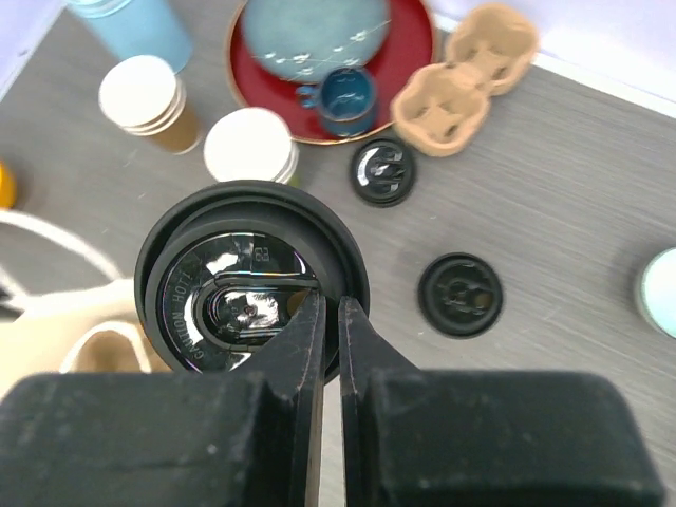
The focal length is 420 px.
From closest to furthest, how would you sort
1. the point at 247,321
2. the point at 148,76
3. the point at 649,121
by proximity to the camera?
the point at 247,321
the point at 148,76
the point at 649,121

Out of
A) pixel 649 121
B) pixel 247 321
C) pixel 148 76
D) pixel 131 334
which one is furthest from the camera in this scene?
pixel 649 121

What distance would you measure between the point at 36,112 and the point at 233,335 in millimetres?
690

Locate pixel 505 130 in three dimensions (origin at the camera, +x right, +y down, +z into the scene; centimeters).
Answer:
(22.8, -16.8, 56.5)

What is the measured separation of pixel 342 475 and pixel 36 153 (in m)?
0.635

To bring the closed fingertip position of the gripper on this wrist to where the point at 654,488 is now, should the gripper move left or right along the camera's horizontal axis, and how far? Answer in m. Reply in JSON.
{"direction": "right", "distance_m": 0.025}

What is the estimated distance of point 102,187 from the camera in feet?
1.960

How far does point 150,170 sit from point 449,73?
434mm

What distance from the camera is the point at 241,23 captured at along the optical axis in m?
0.607

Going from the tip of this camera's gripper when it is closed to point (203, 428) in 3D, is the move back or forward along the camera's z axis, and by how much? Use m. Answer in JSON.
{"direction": "back", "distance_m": 0.116}

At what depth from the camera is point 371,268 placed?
547mm

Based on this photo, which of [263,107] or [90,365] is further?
[263,107]

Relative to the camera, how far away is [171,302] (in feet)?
0.478

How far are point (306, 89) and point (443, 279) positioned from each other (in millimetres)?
307

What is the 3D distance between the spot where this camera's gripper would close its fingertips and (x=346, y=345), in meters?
0.055

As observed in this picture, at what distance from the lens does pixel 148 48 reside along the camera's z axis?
1.829 ft

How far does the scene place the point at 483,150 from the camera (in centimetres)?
56.3

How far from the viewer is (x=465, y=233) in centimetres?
54.5

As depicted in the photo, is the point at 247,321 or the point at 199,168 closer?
the point at 247,321

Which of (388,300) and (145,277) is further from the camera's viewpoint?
(388,300)

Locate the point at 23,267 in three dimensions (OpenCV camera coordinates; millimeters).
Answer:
(-450, 21, 583)

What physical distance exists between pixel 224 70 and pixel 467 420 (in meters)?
0.678

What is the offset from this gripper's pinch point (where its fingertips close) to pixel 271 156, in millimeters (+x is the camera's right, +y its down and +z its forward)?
(-68, -119, 284)

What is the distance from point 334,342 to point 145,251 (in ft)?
0.246

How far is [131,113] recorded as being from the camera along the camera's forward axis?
19.12 inches

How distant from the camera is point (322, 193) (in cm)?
57.1

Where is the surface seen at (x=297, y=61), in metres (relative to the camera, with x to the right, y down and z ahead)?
(-0.061, -0.275, 0.591)
